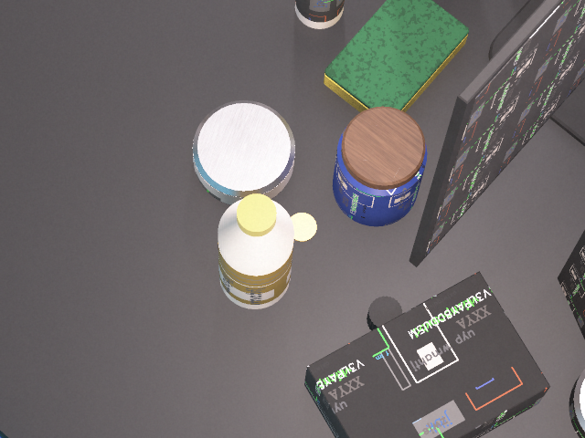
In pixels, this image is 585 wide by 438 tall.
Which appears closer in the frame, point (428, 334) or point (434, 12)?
point (428, 334)

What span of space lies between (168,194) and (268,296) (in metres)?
0.133

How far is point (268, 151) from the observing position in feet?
5.528

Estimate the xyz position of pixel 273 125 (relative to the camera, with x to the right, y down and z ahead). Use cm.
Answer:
(-1.6, -7.8, 169.2)

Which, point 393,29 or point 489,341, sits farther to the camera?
point 393,29

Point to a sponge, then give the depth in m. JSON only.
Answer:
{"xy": [396, 55], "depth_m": 1.719}

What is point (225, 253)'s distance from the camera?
1.567 metres

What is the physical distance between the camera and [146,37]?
174.9cm

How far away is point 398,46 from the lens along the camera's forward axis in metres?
1.721

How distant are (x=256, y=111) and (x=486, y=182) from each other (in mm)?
212

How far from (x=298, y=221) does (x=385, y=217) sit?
0.076m

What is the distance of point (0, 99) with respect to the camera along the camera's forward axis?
1.730 m

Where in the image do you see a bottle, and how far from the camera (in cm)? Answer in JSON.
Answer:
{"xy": [255, 252], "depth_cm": 155.0}

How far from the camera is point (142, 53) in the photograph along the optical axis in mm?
1745

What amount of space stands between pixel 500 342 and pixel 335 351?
131 millimetres

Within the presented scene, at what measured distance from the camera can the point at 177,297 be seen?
5.521 ft

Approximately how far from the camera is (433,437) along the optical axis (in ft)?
5.199

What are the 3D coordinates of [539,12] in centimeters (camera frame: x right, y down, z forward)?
(15.5, -13.0, 128.0)

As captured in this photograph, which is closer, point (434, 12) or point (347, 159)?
point (347, 159)
